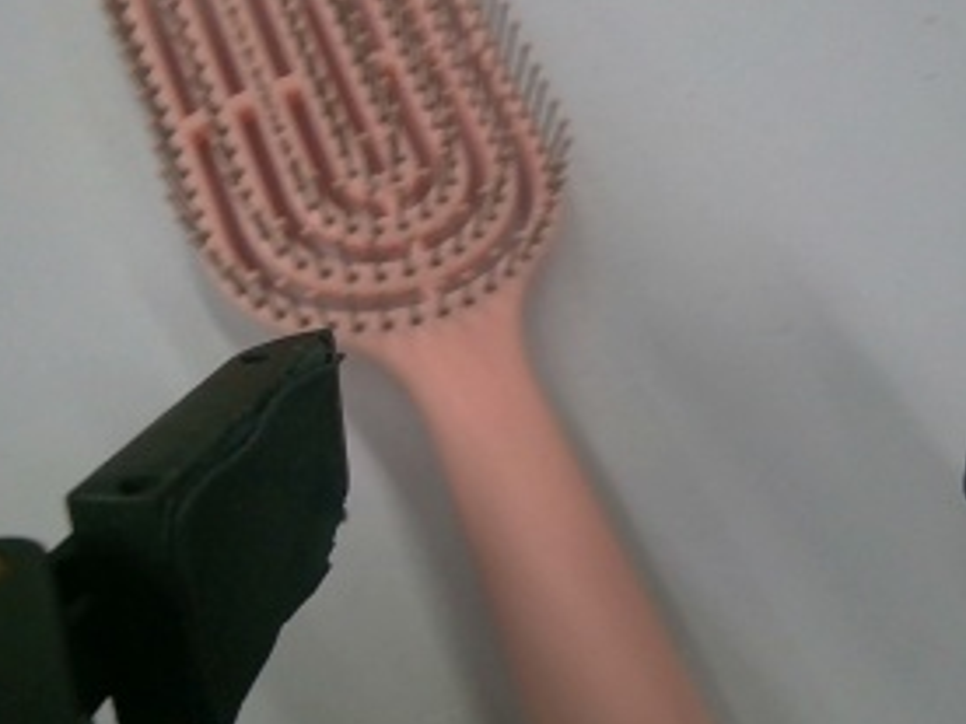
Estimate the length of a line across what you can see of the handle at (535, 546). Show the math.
Physical span ≈ 2.5 cm
Edge pixels: (479, 574), (603, 515)
Apparent span = √((603 − 479)² + (574 − 515)²) = 137 px
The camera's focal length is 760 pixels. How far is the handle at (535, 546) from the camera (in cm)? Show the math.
Distance = focal length × physical span ÷ apparent span = 760 × 2.5 ÷ 137 = 13.9 cm
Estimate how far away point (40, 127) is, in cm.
15.4
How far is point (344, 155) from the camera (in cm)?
15.4
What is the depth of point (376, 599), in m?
0.139
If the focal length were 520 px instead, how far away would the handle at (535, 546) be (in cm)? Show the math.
Distance = focal length × physical span ÷ apparent span = 520 × 2.5 ÷ 137 = 9.5 cm
